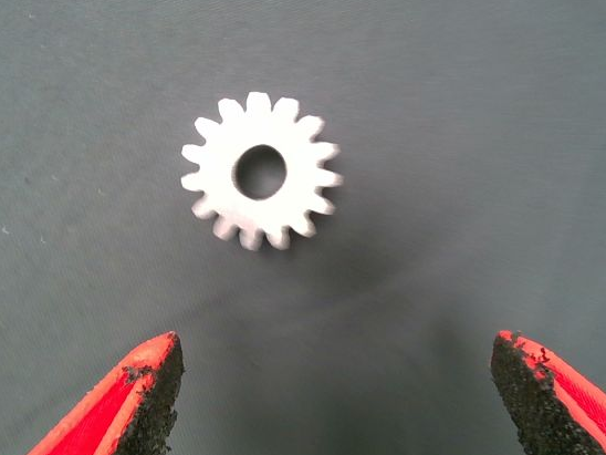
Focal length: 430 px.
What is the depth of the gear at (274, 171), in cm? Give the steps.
Actual size: about 3.6 cm
Endpoints: (197, 171), (330, 171)
Size in pixels = 330 - 197 = 133 px
Distance from the camera = focal length * actual size / size in pixels = 430 * 3.6 / 133 = 11.6 cm
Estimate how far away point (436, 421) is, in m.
0.160
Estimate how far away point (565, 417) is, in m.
0.072
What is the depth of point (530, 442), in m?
0.083
